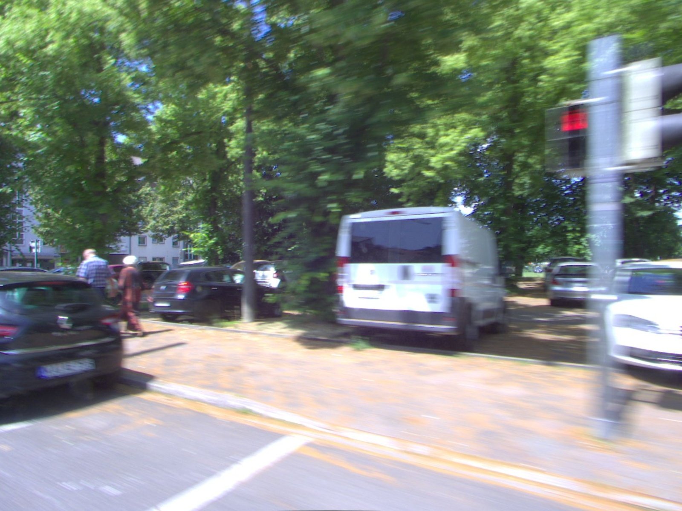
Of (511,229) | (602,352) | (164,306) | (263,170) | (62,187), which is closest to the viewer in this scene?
(602,352)

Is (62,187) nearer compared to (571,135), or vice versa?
(571,135)

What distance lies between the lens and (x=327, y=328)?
8.50 metres

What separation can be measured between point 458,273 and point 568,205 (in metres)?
24.9

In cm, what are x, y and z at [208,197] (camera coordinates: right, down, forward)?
(-816, -344, 2554)

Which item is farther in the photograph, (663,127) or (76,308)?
(76,308)

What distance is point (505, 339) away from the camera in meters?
8.61

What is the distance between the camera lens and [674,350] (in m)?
4.62

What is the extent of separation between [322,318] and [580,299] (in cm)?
910

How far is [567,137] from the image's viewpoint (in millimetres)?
3718

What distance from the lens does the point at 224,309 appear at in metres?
10.9

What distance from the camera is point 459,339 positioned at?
660 centimetres

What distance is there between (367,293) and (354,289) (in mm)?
278

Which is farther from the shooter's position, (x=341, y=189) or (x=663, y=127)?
(x=341, y=189)

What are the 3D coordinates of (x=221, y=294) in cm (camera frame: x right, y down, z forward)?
(-309, 96, 1070)

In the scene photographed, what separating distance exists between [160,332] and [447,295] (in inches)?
236

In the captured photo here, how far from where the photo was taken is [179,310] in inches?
391

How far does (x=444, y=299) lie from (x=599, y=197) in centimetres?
292

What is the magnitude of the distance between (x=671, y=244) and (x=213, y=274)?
100 ft

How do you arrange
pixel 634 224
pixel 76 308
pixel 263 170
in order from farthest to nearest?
1. pixel 634 224
2. pixel 263 170
3. pixel 76 308

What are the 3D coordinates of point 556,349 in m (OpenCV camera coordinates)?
(3.77, 1.59, 7.45)

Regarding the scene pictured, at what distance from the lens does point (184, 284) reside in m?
10.1

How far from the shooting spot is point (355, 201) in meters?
7.63
